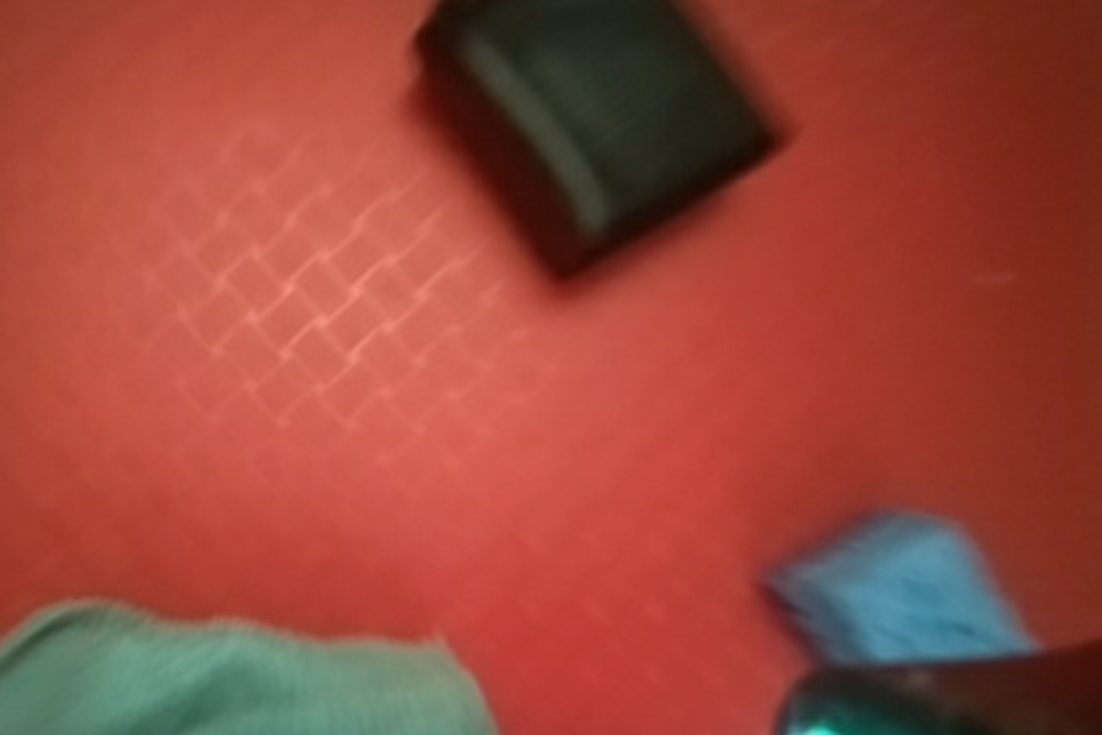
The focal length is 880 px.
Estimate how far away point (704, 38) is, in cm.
14.2
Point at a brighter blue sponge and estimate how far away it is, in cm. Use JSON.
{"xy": [901, 595], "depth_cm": 14.6}
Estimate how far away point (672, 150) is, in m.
0.140
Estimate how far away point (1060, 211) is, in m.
0.176
